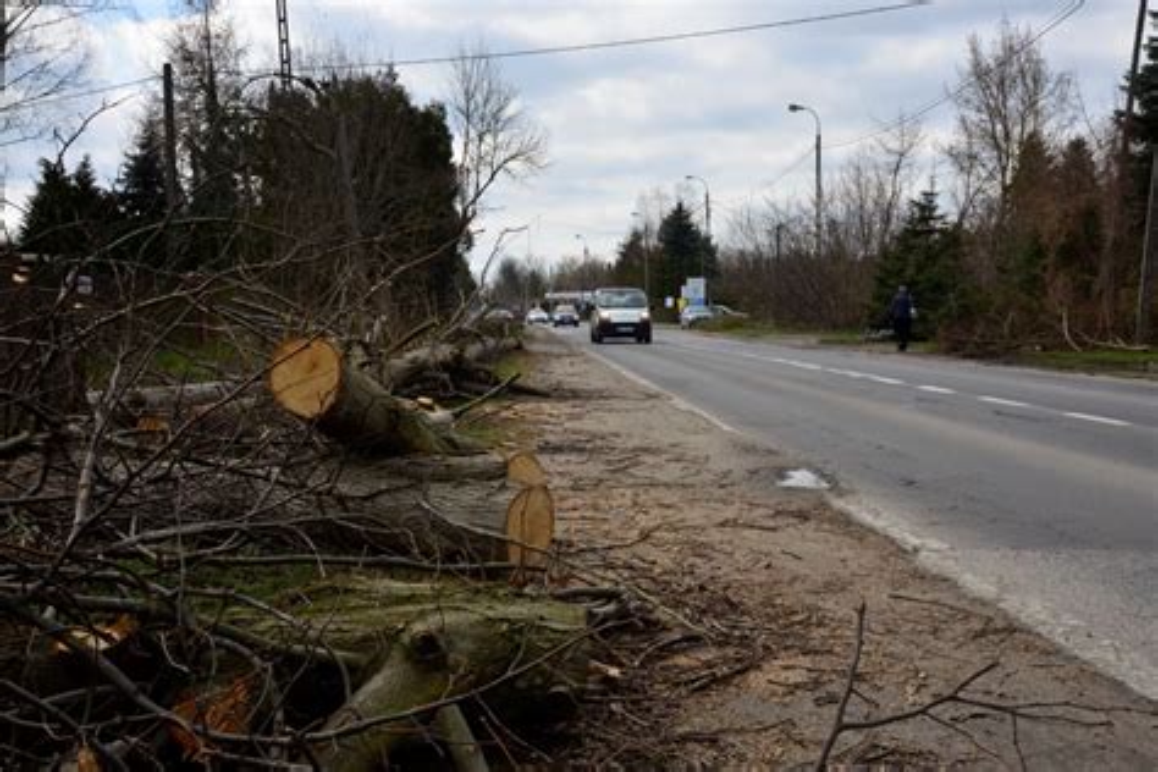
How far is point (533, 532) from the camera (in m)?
5.004
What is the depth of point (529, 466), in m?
5.586
